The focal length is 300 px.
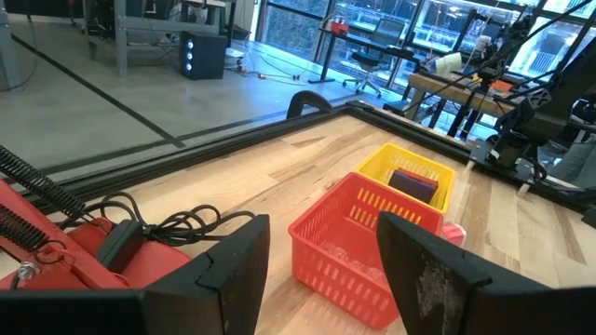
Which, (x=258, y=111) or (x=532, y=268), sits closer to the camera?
(x=532, y=268)

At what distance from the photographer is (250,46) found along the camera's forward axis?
16.010 ft

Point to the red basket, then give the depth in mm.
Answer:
[358, 247], 340 mm

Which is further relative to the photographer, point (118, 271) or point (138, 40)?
point (138, 40)

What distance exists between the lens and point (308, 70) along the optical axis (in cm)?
476.9

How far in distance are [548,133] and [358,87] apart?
436.9 centimetres

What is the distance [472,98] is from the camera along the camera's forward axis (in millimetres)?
1830

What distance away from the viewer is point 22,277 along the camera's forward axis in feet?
0.486

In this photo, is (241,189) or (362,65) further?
(362,65)

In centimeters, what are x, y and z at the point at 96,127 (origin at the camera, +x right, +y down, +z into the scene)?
(-150.7, -32.3, 221.0)

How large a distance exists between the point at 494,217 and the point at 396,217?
47.8 cm

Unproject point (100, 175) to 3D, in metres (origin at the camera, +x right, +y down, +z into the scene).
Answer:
(-0.214, 0.005, 0.320)

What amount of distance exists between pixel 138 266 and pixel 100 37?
4.246 metres

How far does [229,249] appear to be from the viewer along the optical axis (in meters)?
0.074

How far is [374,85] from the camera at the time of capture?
4.566 metres

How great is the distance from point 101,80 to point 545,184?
358.6cm

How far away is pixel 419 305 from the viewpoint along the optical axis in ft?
0.252

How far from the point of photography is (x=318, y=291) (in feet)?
0.893
